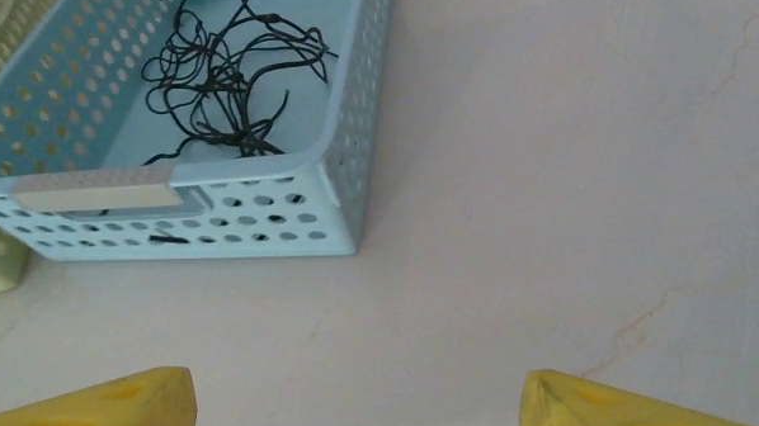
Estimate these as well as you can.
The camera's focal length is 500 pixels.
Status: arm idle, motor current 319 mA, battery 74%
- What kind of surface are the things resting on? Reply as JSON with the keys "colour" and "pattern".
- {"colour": "off-white", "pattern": "faint reddish veins"}
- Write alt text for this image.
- Yellow gripper fingers near a light blue basket with tangled black cord inside.
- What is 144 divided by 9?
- 144 divided by 9 is 16.
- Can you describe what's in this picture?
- A light blue perforated plastic basket holding a tangle of thin black cord sits on a pale surface, with two yellow gripper fingers at the bottom edge.
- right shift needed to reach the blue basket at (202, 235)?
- no
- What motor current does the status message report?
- 319 mA
